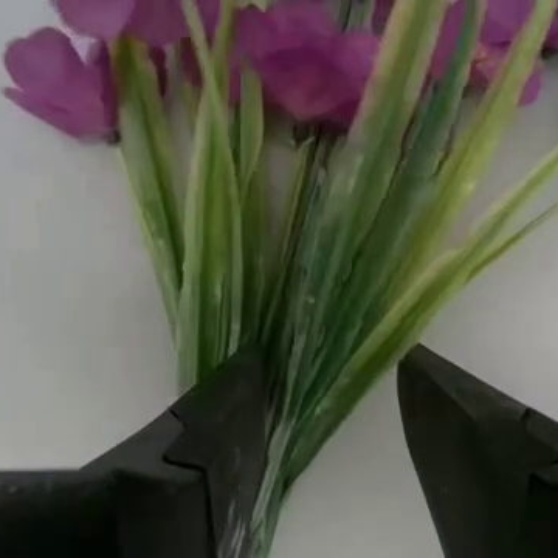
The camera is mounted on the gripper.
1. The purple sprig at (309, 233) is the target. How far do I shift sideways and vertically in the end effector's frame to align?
Move 0.005 m to the left and 0.026 m up.
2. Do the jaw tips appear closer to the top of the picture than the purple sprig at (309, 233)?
No.
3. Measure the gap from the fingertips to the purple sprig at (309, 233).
Looks like 0.030 m.
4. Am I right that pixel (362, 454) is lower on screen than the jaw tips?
Yes.
